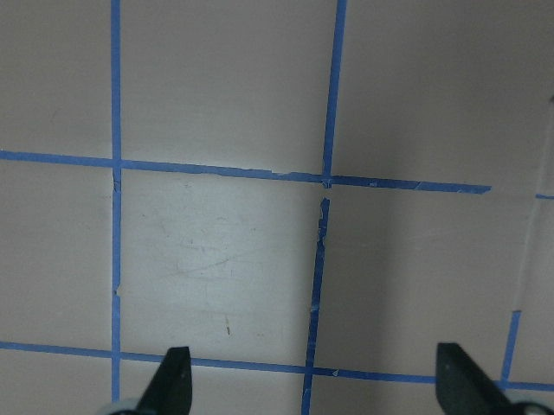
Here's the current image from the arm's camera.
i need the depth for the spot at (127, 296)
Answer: 48.7 cm
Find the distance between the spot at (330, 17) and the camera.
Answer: 42.7 cm
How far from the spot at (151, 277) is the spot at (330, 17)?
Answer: 35.8 cm
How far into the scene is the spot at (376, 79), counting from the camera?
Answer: 43.7 cm
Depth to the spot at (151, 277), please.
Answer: 48.2 cm
